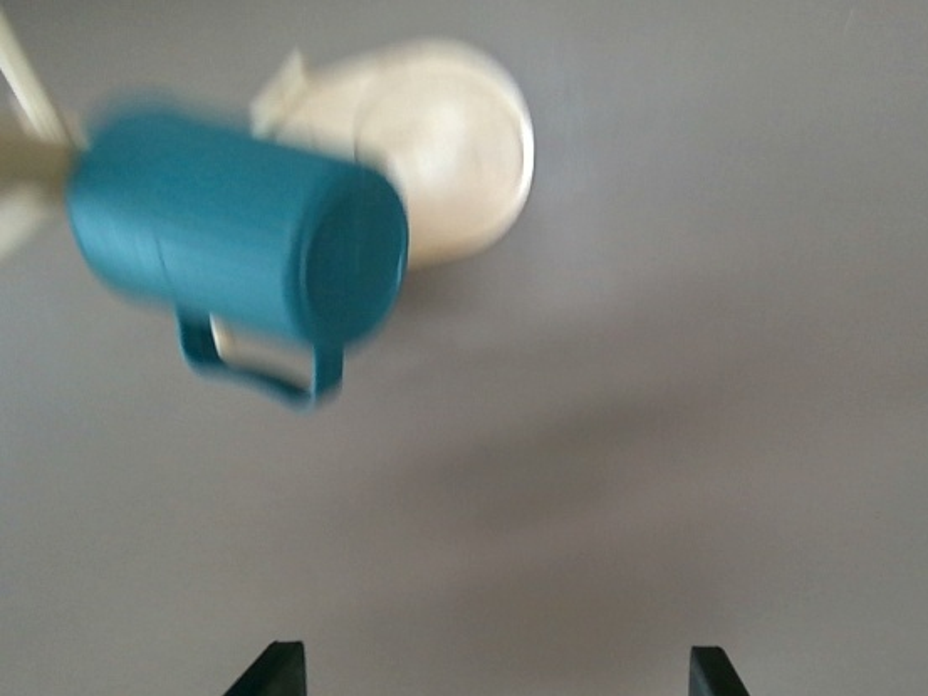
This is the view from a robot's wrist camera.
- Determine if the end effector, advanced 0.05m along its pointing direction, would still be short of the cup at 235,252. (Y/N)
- Y
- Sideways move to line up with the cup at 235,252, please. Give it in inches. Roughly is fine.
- Best guess: 4in to the left.
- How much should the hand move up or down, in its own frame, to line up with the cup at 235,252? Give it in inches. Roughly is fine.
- Move the gripper 4in up.
